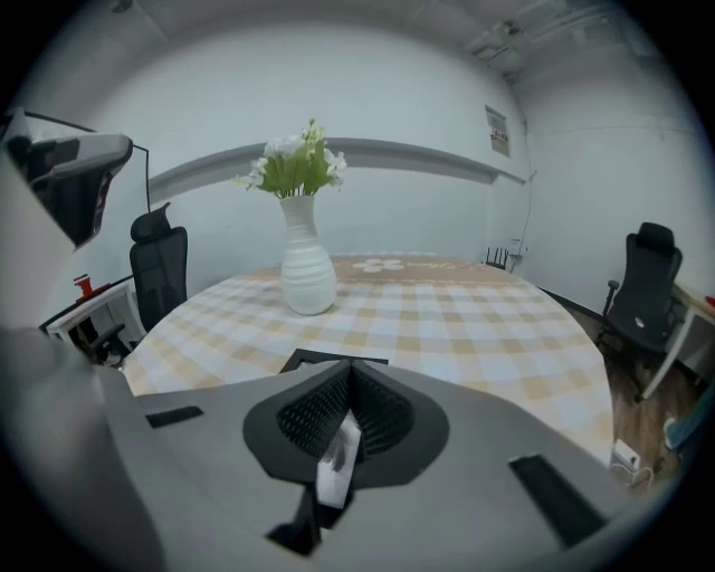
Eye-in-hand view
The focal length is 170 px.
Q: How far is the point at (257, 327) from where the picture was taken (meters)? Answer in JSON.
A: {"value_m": 0.260}
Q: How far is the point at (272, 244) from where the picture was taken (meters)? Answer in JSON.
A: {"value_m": 1.151}
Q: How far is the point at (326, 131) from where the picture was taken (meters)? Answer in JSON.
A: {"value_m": 0.864}
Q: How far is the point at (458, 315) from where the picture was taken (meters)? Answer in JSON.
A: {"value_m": 0.249}
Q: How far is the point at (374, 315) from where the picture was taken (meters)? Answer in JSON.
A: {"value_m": 0.278}
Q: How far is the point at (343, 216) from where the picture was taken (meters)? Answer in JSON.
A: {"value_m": 1.216}
